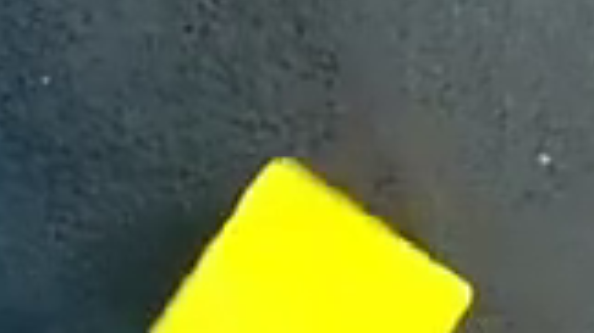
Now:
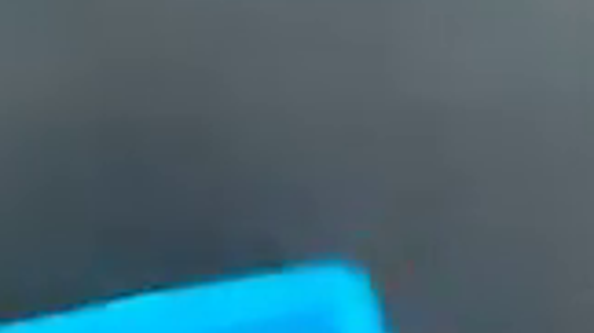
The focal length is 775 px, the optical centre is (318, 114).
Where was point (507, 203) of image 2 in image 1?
out of view
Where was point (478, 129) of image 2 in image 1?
out of view
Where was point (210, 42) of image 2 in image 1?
out of view
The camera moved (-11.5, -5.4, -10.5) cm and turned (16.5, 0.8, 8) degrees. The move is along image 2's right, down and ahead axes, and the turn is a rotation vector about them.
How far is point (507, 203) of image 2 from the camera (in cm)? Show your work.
Match in image 1: out of view, so can't triangulate
Estimated depth ≈ 24.9 cm
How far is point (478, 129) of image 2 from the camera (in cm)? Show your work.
Match in image 1: out of view, so can't triangulate
Estimated depth ≈ 25.9 cm
